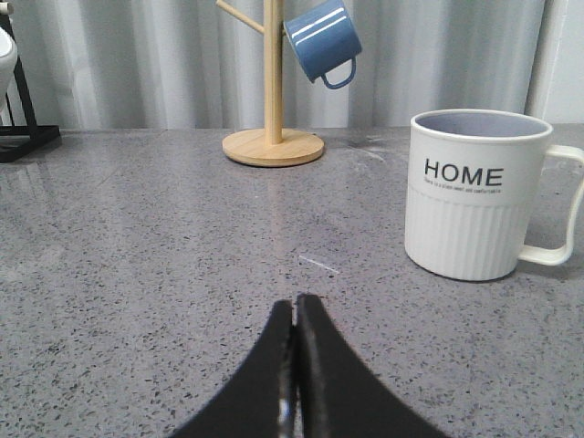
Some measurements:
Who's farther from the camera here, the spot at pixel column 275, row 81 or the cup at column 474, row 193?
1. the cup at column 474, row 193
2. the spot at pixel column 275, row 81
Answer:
2.
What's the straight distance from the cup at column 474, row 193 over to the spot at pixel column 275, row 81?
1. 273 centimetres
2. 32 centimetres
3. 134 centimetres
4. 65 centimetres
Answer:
2.
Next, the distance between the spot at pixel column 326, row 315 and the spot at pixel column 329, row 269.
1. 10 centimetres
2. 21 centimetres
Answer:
2.
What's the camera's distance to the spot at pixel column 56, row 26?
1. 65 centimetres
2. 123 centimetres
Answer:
1.
